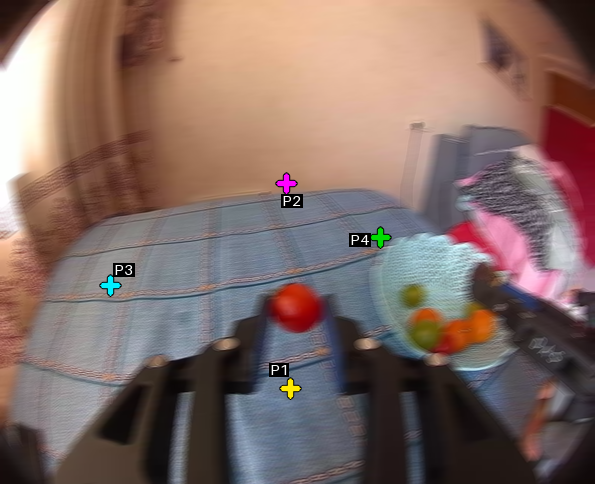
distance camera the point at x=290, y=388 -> Roughly 192 mm from the viewpoint.
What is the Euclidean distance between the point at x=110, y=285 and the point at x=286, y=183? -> The distance is about 1030 mm.
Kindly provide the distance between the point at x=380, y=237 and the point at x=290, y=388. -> roughly 291 mm
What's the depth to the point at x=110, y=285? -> The depth is 269 mm.
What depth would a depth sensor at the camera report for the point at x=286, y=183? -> It's roughly 1191 mm from the lens.
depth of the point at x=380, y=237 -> Roughly 386 mm from the viewpoint.
